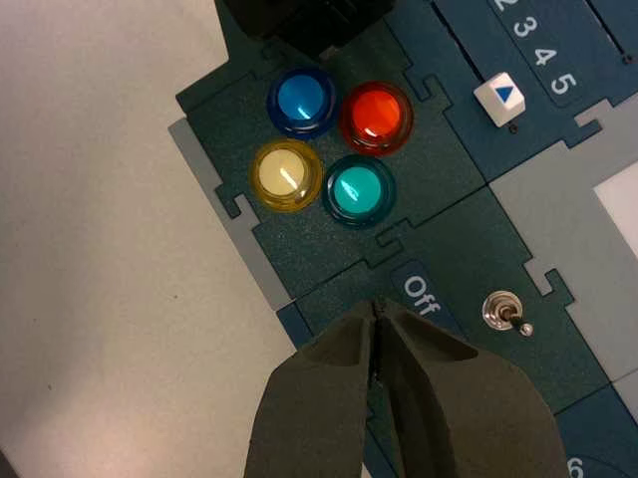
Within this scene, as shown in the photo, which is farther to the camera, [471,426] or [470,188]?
[470,188]

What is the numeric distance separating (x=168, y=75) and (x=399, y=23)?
17.4 centimetres

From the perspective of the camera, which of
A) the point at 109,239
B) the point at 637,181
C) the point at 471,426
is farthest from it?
the point at 109,239

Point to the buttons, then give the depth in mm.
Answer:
[358,189], 176 mm

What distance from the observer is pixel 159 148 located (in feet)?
0.95

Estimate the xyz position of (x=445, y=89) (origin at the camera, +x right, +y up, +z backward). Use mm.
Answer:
(55, 65, -180)

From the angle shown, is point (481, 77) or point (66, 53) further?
point (66, 53)

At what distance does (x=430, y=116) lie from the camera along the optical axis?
0.18 meters

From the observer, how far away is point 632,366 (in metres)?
0.17

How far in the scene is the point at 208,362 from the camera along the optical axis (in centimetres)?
28.3

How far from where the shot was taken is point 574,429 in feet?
0.56

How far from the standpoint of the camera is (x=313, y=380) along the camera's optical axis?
81mm

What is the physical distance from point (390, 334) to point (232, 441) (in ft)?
0.70

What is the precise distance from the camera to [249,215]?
7.56 inches

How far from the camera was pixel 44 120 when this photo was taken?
0.999ft

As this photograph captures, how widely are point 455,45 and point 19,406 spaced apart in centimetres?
35.2

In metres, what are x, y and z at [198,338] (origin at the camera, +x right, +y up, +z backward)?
(-0.078, -0.065, -0.284)

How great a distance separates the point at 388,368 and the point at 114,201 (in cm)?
24.3
